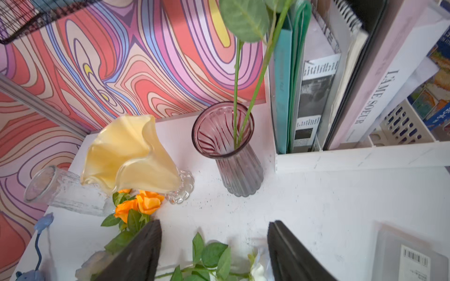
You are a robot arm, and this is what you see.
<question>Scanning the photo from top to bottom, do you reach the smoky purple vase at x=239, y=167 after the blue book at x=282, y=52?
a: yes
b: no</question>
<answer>a</answer>
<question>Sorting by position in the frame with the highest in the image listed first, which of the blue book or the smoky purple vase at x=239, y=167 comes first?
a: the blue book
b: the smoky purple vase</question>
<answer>a</answer>
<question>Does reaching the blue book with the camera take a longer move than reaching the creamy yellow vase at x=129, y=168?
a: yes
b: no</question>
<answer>b</answer>
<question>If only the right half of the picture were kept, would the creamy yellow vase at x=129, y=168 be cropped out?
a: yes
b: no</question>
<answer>a</answer>
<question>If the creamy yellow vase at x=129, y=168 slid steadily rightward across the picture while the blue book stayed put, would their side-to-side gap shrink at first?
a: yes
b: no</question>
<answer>a</answer>
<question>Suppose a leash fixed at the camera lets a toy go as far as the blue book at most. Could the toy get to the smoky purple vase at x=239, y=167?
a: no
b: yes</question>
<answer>a</answer>
